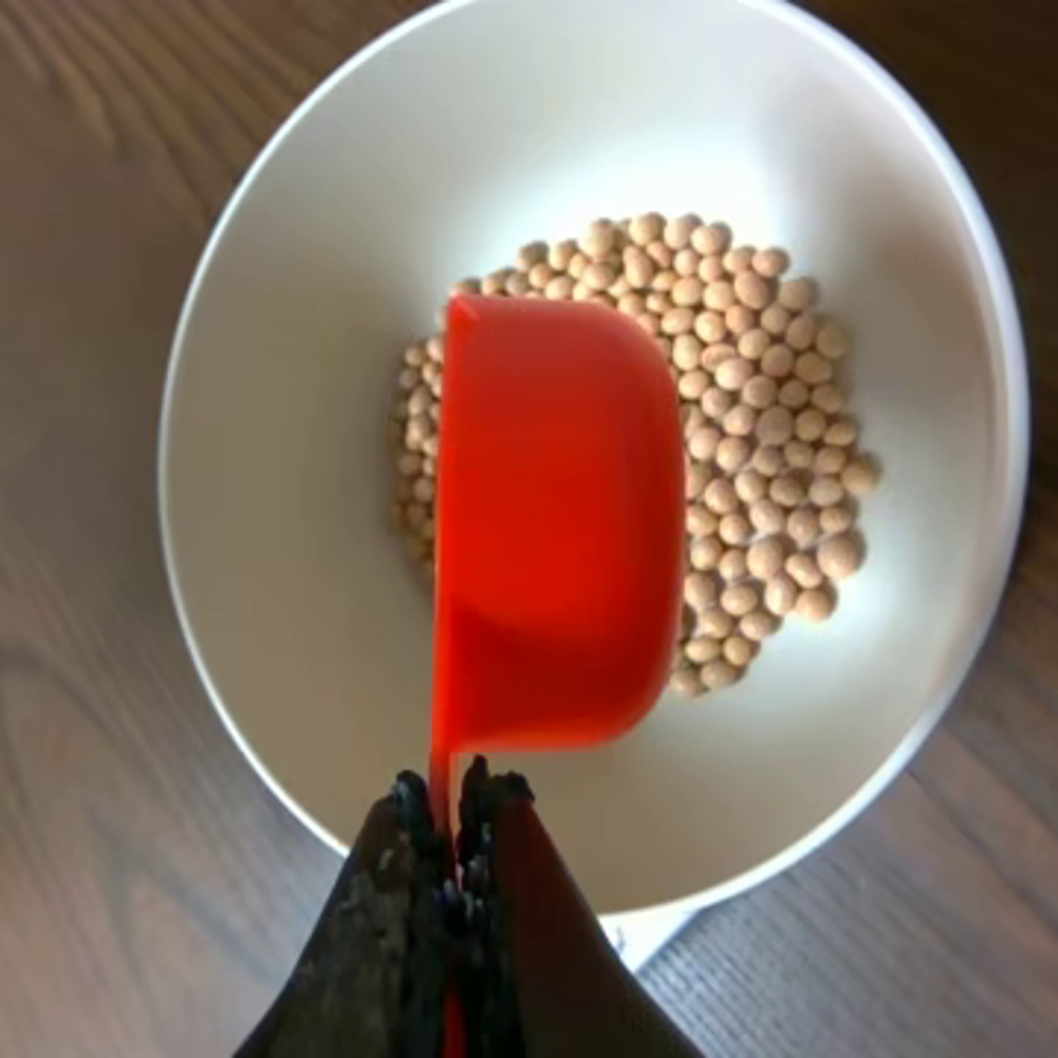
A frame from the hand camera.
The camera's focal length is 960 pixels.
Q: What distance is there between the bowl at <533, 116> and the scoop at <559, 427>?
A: 12.7 centimetres
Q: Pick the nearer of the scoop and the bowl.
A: the scoop
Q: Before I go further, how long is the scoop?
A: 4.8 centimetres
